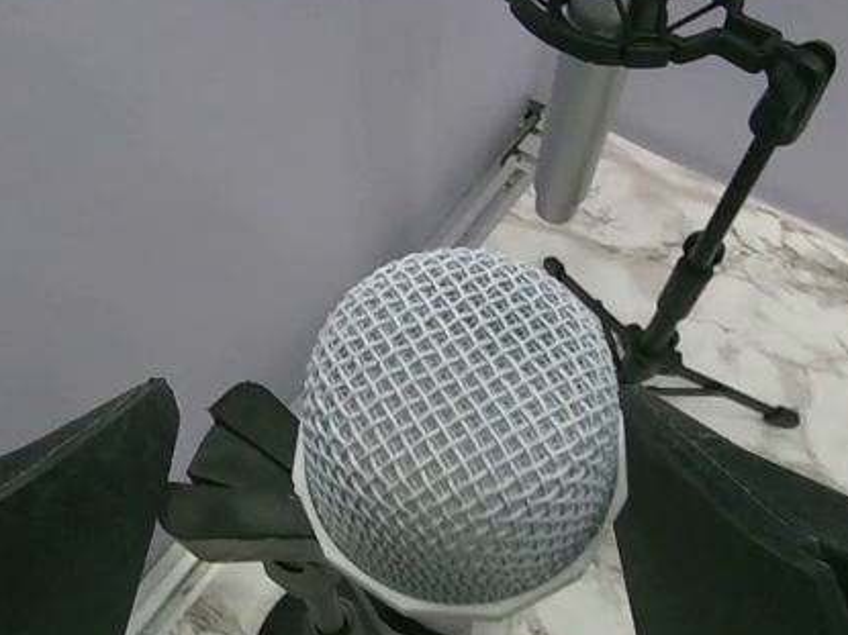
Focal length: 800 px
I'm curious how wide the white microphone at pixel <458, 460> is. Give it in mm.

around 53 mm

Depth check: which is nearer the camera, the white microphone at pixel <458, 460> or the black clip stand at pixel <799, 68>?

the white microphone

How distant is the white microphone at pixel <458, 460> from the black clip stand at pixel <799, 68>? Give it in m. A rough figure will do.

around 0.24 m

